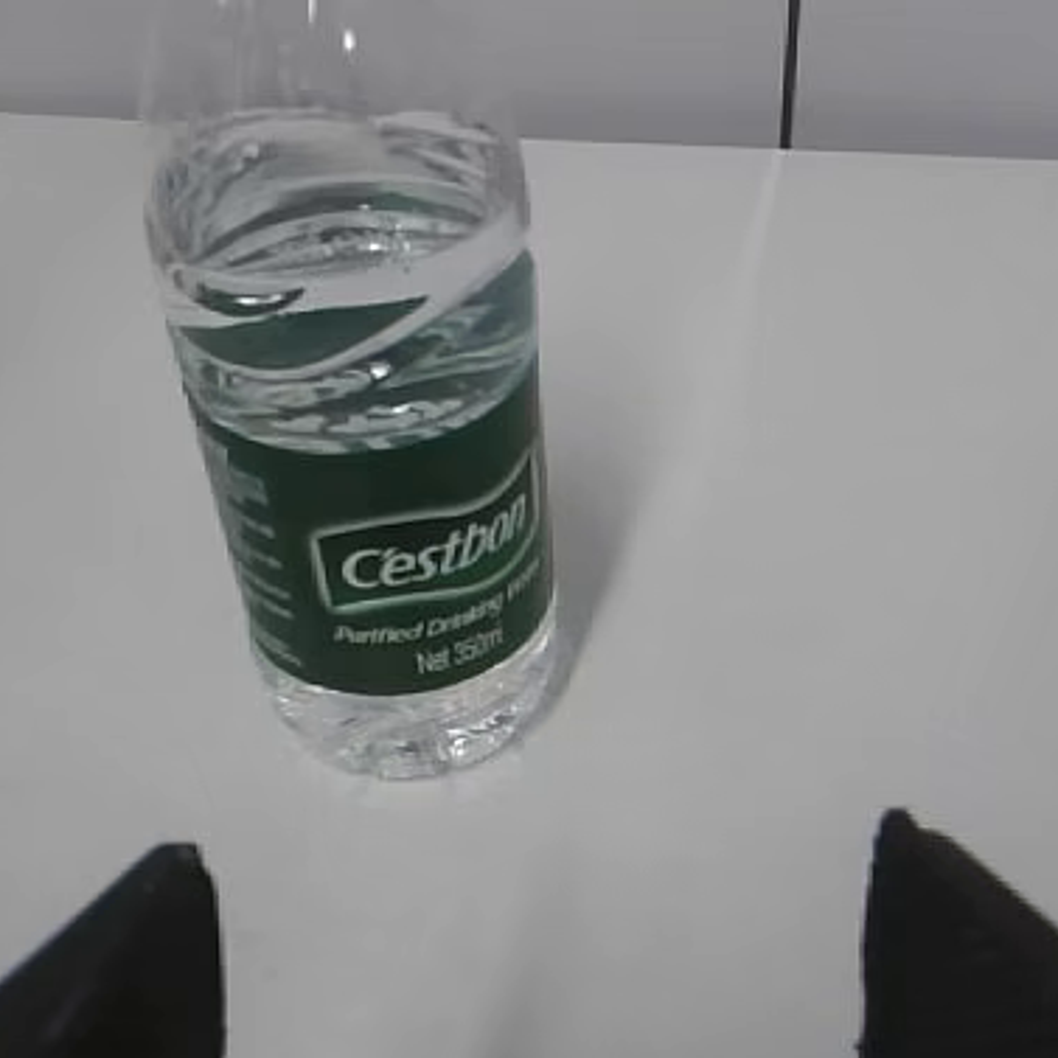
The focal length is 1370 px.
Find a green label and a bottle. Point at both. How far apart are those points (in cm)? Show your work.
Green label: at (394, 568), depth ~ 22.9 cm
Bottle: at (338, 197), depth ~ 20.2 cm
Gap across the image ~ 5.3 cm
Depth gap = 22.9 - 20.2 = 2.7 cm
Straight-line distance = sqrt(gap across the image**2 + depth gap**2) = sqrt(5.3**2 + 2.7**2) = 5.9 cm
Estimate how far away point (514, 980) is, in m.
0.23
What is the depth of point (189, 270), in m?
0.21
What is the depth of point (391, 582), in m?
0.23
